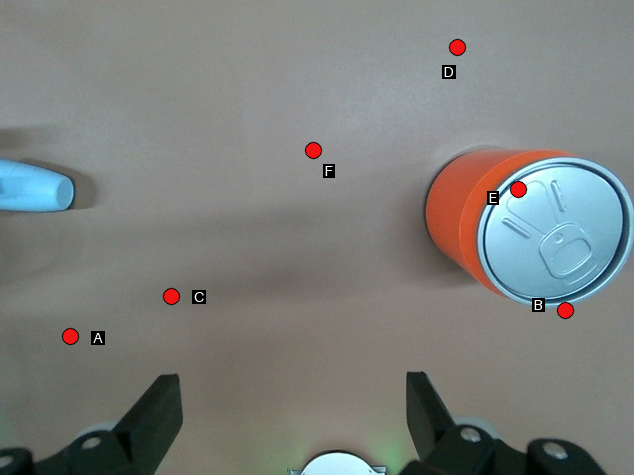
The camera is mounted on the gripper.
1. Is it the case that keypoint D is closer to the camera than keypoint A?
Yep
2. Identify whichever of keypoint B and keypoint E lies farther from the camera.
keypoint B
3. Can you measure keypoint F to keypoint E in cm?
30.3
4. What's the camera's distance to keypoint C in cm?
65.4
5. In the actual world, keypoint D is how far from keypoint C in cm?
59.6
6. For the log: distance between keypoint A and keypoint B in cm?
85.4
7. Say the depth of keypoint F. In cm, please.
59.1
